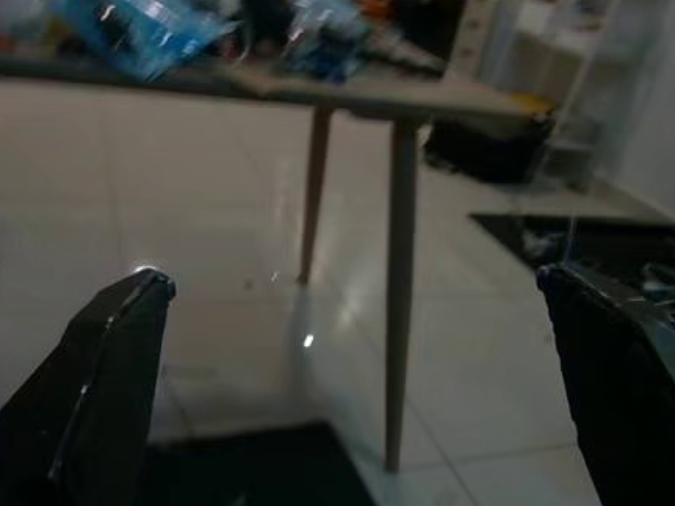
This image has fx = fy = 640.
Prompt: Depth to the spot at (368, 483), please. Measure in cm.
Response: Looking through the camera, the spot at (368, 483) is about 114.9 cm away.

Prompt: Depth to the spot at (185, 60), please. Measure in cm.
Response: Looking through the camera, the spot at (185, 60) is about 74.2 cm away.

Prompt: Depth to the spot at (386, 480), please. Measure in cm.
Response: Looking through the camera, the spot at (386, 480) is about 116.6 cm away.

Prompt: Depth to the spot at (633, 450), please. Measure in cm.
Response: Looking through the camera, the spot at (633, 450) is about 8.4 cm away.

